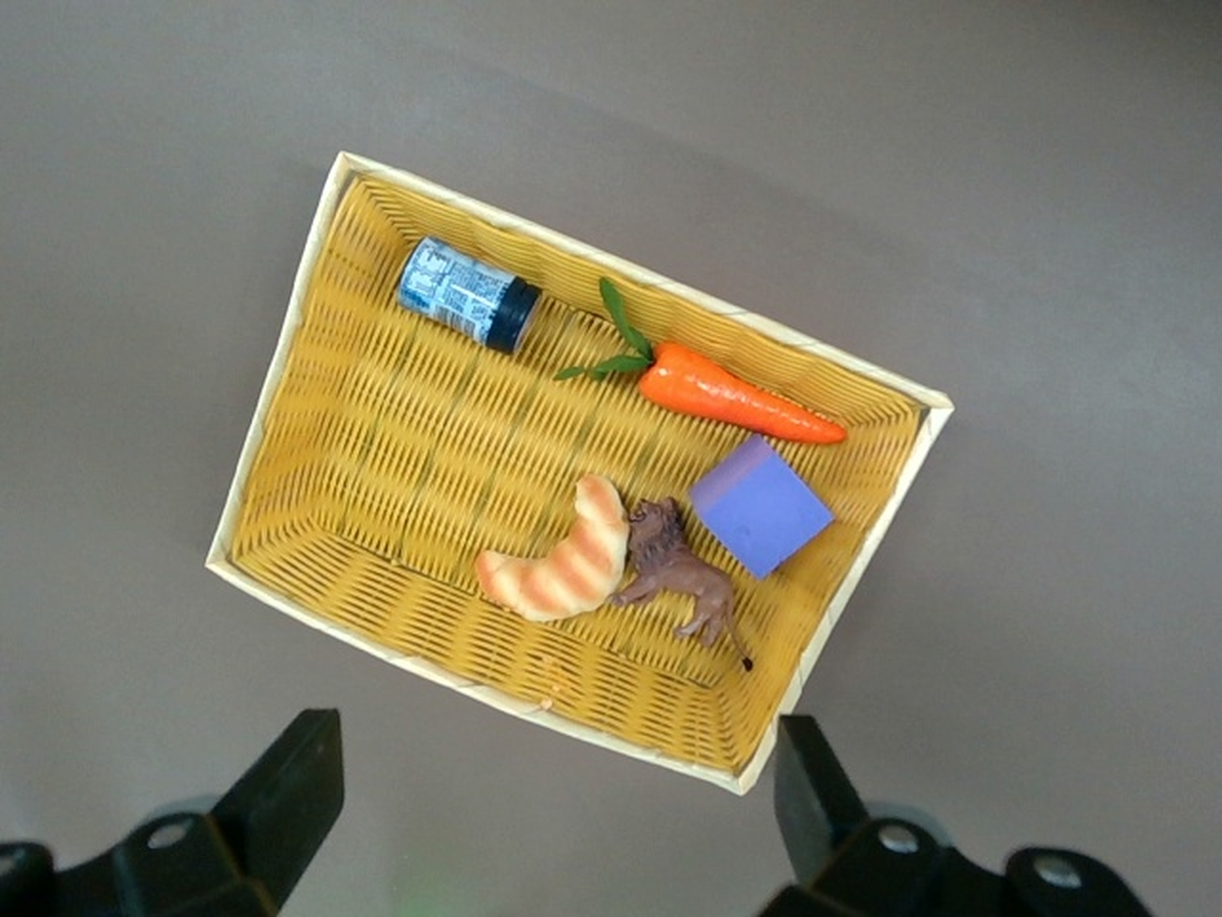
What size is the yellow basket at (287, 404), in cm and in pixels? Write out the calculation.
Real span ≈ 37.3 cm
Edges: (274, 366), (846, 601)
Apparent span = √((846 - 274)² + (601 - 366)²) = 618 px
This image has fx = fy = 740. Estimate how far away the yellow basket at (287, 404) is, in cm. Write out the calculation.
Depth = focal length × real span / apparent span = 740 × 37.3 / 618 = 44.7 cm
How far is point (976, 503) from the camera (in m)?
0.511
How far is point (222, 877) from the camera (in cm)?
9.6
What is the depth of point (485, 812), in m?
0.575
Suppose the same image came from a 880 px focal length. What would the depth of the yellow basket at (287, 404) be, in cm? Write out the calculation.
Depth = focal length × real span / apparent span = 880 × 37.3 / 618 = 53.1 cm
